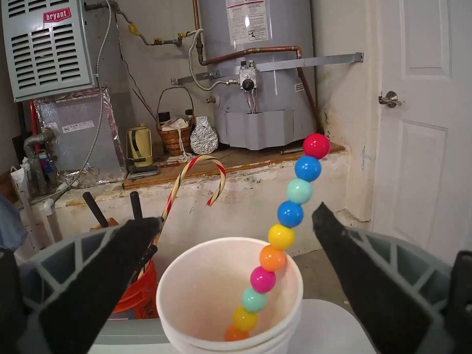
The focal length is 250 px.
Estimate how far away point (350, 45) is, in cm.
113.0
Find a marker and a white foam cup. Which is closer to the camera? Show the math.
Marker: pixel (286, 236), depth ≈ 16.2 cm
White foam cup: pixel (230, 350), depth ≈ 11.1 cm
Compare the depths: 11.1 < 16.2
Closer: white foam cup
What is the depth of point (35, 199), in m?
1.039
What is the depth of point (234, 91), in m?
1.255
